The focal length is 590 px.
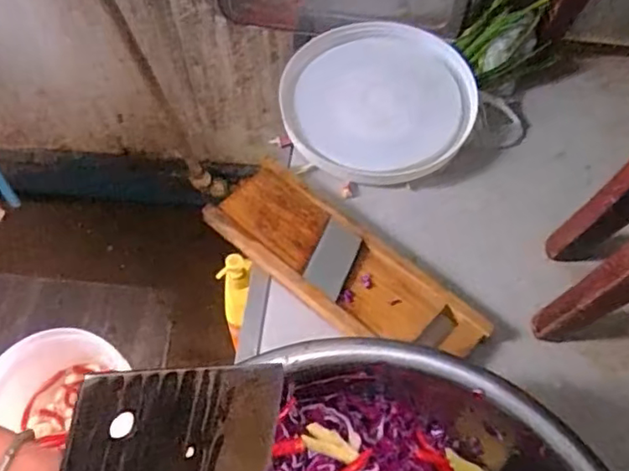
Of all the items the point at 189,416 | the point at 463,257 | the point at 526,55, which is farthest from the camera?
the point at 526,55

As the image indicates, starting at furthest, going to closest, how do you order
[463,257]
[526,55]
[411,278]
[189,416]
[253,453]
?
[526,55] > [463,257] > [411,278] > [253,453] > [189,416]

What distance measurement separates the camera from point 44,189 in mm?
1278

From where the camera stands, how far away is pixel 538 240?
26.00 inches

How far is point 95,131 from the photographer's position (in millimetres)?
1126

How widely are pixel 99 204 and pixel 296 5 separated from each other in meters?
0.744

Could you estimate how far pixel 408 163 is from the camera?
2.215 feet

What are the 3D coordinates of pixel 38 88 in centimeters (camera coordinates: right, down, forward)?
(-49.8, -26.5, 106.0)

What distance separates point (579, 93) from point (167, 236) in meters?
0.939

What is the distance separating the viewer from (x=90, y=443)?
0.201 m

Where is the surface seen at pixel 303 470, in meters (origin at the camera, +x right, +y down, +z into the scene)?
(-0.008, 0.170, 0.426)

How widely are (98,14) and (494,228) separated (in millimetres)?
662

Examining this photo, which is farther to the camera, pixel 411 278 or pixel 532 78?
pixel 532 78

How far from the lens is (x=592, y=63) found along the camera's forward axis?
77.8cm

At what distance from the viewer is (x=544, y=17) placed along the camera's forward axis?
725 millimetres

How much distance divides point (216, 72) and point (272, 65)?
9.9cm

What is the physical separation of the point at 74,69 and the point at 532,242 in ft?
2.624

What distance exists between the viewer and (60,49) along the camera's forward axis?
97.4 cm

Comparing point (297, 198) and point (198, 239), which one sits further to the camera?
point (198, 239)

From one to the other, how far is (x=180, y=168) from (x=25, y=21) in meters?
0.372

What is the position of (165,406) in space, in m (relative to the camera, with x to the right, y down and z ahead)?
(-0.056, 0.064, 0.220)

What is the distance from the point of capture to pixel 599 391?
0.553 metres

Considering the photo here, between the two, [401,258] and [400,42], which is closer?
[401,258]
